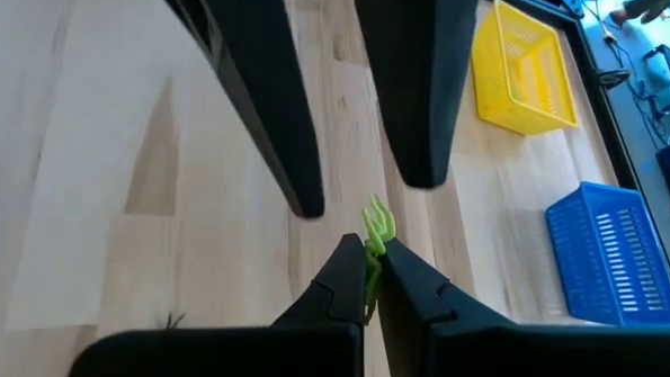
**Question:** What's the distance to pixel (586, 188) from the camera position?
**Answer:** Somewhere near 395 millimetres.

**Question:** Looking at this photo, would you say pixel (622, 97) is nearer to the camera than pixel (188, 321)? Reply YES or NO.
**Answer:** NO

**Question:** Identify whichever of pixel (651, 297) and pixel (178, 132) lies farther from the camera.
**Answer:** Pixel (651, 297), I'd say.

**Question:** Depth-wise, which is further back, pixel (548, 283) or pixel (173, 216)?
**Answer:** Pixel (548, 283) is the more distant one.

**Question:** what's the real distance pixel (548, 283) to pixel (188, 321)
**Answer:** About 368 millimetres, straight-line.

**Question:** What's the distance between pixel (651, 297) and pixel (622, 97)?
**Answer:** About 2882 millimetres, straight-line.

